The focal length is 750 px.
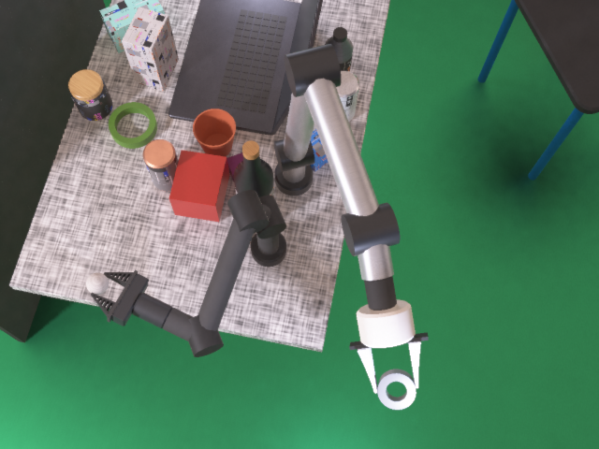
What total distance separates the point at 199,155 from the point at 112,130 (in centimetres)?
23.2

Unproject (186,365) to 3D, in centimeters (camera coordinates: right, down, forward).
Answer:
(-32.5, 40.5, 216.8)

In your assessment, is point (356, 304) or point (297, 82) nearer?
point (297, 82)

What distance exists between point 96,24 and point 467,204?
4.132ft

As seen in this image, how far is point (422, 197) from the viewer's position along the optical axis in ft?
7.776

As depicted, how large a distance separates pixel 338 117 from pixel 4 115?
1047mm

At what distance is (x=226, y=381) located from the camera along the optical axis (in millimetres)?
2154

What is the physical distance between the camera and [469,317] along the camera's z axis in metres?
2.232

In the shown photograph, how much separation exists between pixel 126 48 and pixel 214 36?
0.804 feet

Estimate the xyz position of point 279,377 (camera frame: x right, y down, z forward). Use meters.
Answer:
(-0.058, 0.439, 2.160)

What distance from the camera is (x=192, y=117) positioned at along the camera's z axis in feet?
5.506

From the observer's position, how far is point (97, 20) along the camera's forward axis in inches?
88.96

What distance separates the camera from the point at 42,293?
5.087 ft

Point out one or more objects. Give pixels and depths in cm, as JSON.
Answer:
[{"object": "jar", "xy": [90, 94], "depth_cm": 159.4}, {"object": "laptop", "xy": [243, 60], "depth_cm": 173.4}, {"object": "can", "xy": [161, 163], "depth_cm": 151.5}]

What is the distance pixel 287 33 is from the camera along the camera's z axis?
1763mm

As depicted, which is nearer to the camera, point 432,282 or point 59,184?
point 59,184

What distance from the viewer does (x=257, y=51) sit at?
174.2cm

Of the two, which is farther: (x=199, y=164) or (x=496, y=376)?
(x=496, y=376)
